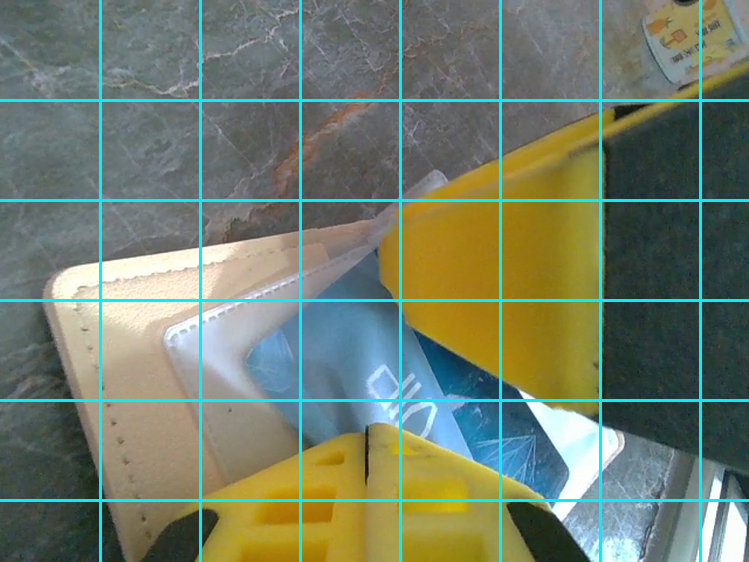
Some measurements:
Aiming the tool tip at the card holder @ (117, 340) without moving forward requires 4.4 cm left and 2.9 cm up.
